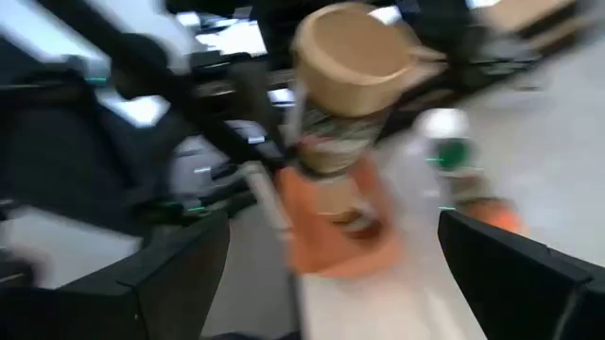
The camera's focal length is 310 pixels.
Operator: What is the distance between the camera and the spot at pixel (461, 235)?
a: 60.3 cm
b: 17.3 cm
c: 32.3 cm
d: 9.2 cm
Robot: d
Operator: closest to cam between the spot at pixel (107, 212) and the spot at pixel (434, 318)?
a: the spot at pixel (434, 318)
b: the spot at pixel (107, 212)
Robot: a
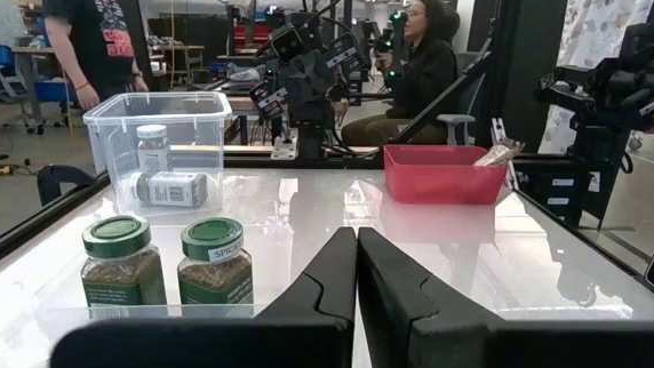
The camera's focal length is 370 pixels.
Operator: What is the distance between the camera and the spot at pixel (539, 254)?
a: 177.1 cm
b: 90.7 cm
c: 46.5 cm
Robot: c
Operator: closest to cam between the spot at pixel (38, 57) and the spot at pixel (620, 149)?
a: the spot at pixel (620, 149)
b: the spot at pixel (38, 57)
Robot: a
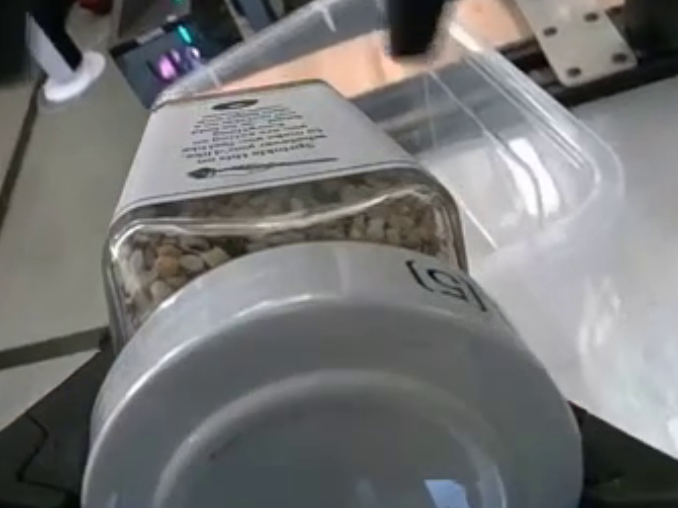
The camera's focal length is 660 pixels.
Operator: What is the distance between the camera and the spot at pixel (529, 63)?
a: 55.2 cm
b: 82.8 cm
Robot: a
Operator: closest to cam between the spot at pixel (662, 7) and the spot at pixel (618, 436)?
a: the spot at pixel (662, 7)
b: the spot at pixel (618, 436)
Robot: b
